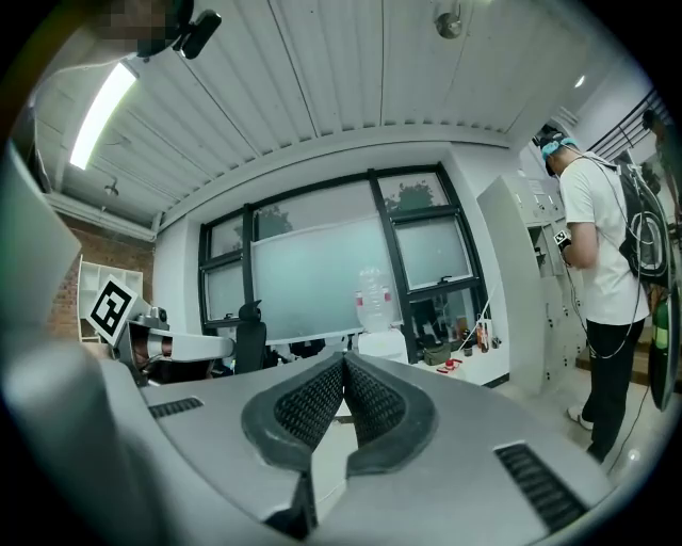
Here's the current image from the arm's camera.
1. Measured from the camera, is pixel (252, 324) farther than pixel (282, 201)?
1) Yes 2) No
2
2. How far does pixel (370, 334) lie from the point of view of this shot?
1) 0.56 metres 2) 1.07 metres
2
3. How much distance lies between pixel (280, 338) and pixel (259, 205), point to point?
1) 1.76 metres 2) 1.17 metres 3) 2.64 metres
1
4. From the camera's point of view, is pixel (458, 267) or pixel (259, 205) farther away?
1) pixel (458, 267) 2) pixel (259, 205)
2
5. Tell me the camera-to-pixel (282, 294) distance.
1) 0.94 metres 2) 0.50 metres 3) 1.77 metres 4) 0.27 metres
3
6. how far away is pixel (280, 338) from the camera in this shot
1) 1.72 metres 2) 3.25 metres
1
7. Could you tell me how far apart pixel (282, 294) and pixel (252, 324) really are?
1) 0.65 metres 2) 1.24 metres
1
